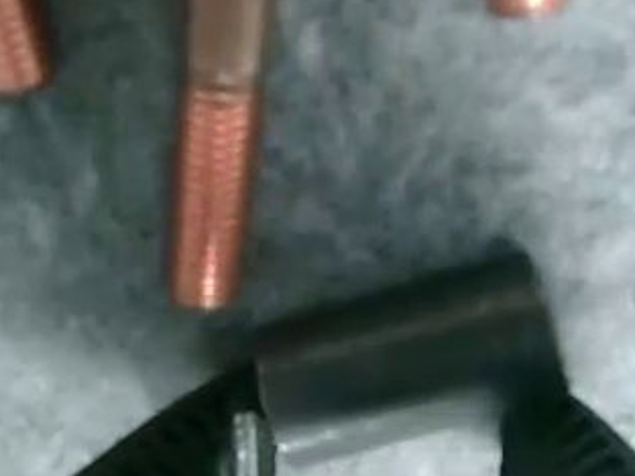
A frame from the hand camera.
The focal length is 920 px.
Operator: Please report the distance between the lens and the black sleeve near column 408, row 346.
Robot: 10 centimeters
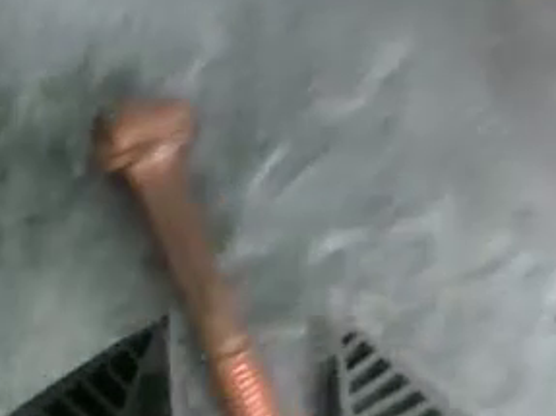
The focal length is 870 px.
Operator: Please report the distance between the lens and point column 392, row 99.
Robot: 18 centimeters
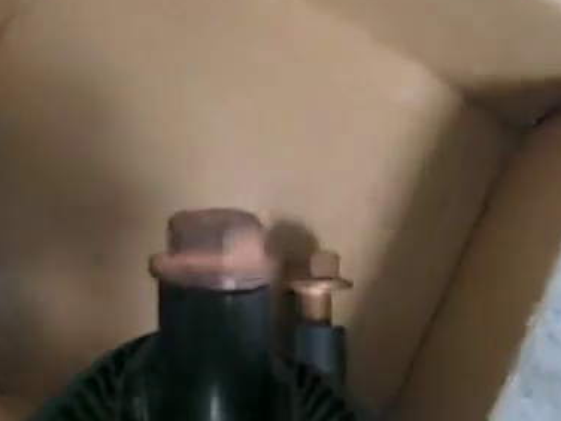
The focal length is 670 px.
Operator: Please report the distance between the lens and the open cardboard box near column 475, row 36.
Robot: 20 centimeters
